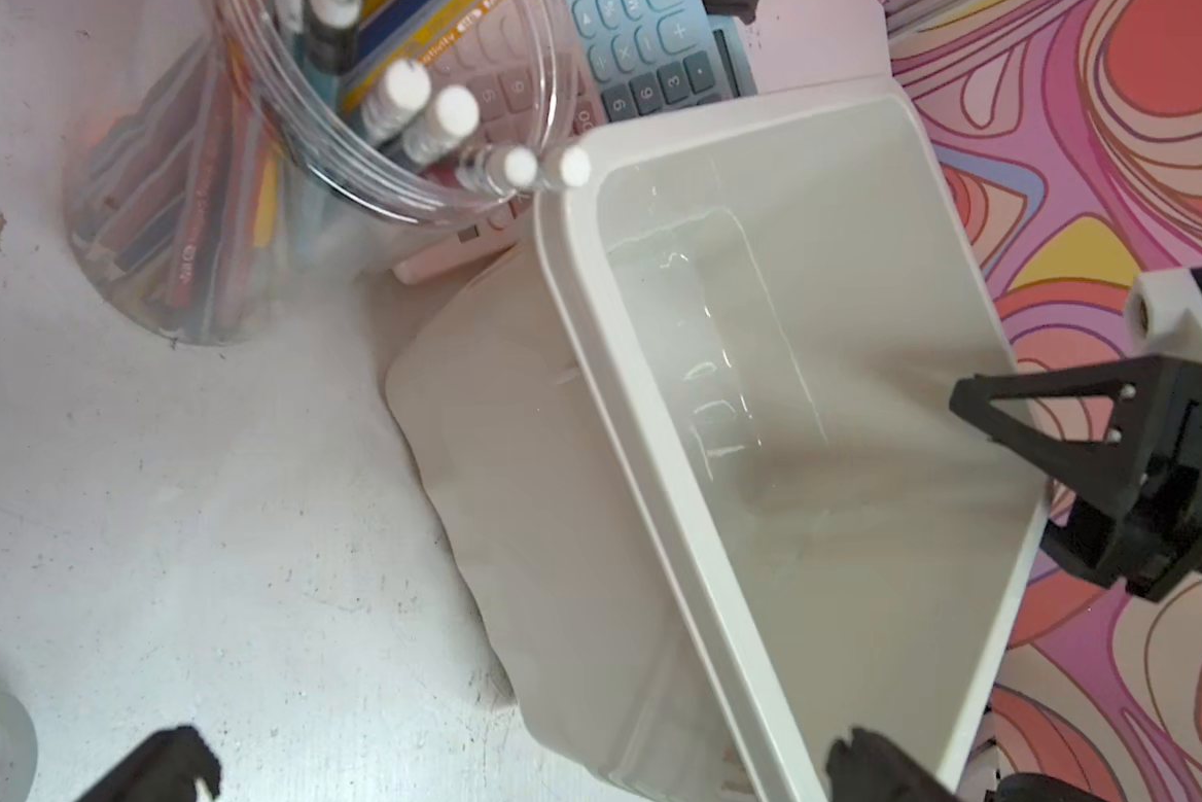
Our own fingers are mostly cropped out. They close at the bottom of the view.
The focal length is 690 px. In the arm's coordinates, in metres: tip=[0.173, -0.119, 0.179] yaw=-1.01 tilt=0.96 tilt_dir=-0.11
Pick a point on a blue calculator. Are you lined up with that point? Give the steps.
Blue calculator: at (668, 60)
Where the gripper would land, going straight down: (156, 648)
Error right in the picture ≈ 0.209 m
Error up in the picture ≈ 0.265 m
Picture right, in the arm's axes = (cos(yaw), sin(yaw)) = (cos(-1.01), sin(-1.01)) = (0.532, -0.847)
Picture up, in the arm's axes = (-sin(yaw), cos(yaw)) = (0.847, 0.532)
Move = error right × picture right + error up × picture up = 0.209 × (0.532, -0.847) + 0.265 × (0.847, 0.532) = (0.336, -0.036) m
Goal = tip + move = (0.173, -0.119) + (0.336, -0.036) = (0.509, -0.155) m
Length of the move = √(0.336² + (-0.036)²) = 0.338 m
Lined up (within 0.02 m)? 0.338 ≥ 0.02, so no
